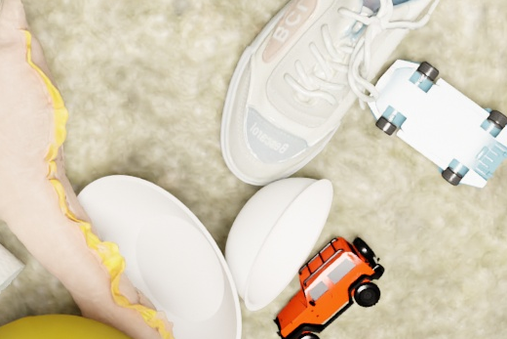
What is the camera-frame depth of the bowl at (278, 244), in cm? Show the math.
Edge pixels: (329, 181), (245, 307)
Physical span across the line of sight ≈ 11.2 cm
Span in pixels = sqrt((329 - 245)^2 + (307 - 181)^2) = 151 px
Focal length ≈ 890 px
Depth = focal length * physical span / span in pixels = 890 * 11.2 / 151 = 66.0 cm
